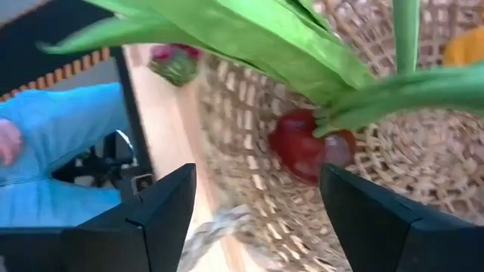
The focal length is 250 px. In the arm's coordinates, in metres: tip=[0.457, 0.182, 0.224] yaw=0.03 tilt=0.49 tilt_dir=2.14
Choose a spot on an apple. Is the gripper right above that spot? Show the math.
Apple: at (303, 147)
Spot straight below the gripper: (290, 161)
Offset right in the image ≈ 0.014 m
Offset up in the image ≈ 0.016 m
Image right, in the arm's axes = (cos(yaw), sin(yaw)) = (cos(0.03), sin(0.03)) = (1.000, 0.030)
Image up, in the arm's axes = (-sin(yaw), cos(yaw)) = (-0.030, 1.000)
Move = offset right * image right + offset up * image up = 0.014 * (1.000, 0.030) + 0.016 * (-0.030, 1.000) = (0.014, 0.016) m
Goal = tip + move = (0.457, 0.182) + (0.014, 0.016) = (0.471, 0.198) m
Distance to move = sqrt(0.014^2 + 0.016^2) = 0.021 m
Lined up (within 0.02 m)? 0.021 >= 0.02, so no
